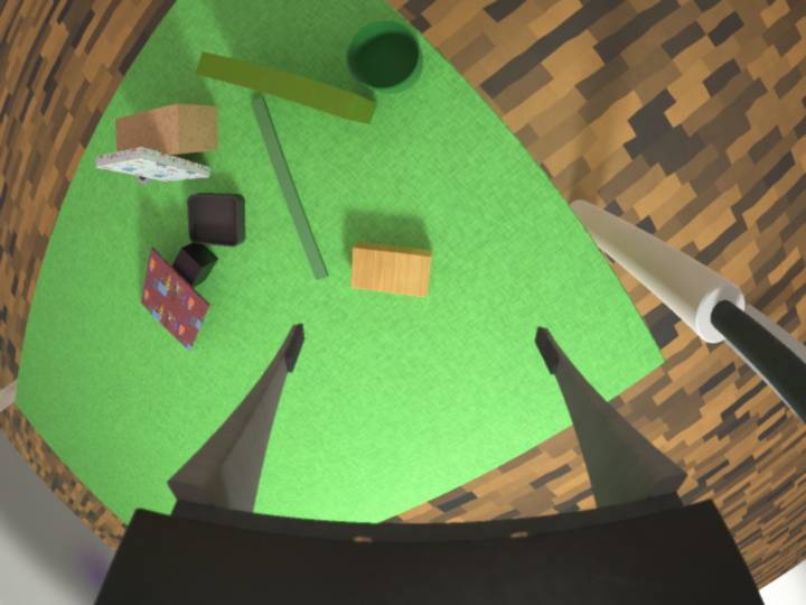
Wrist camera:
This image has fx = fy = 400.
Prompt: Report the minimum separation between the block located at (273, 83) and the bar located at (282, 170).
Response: approx. 0.9 centimetres

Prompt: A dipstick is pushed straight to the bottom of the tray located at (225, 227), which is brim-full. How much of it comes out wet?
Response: approx. 1.6 centimetres

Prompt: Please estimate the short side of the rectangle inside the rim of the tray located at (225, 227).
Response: approx. 6.3 centimetres

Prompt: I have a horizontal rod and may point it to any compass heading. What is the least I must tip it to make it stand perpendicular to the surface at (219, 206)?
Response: approx. 90 degrees

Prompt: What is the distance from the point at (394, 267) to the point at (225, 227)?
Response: approx. 24.2 centimetres

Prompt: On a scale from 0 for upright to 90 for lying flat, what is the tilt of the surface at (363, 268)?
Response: approx. 90 degrees

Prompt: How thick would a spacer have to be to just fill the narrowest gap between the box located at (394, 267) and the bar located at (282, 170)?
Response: approx. 3.7 centimetres

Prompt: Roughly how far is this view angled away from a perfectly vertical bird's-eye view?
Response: approx. 24 degrees

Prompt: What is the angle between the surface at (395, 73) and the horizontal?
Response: approx. 0 degrees

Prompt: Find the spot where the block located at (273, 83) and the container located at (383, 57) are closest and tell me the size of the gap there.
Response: approx. 1.2 centimetres

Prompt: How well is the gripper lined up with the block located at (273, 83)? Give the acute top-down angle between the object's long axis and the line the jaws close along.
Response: approx. 21 degrees

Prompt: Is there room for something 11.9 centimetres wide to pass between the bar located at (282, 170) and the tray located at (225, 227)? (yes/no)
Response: no

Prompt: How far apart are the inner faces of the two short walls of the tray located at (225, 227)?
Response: approx. 7.9 centimetres

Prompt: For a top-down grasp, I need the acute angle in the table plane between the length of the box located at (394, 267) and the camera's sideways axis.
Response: approx. 5 degrees

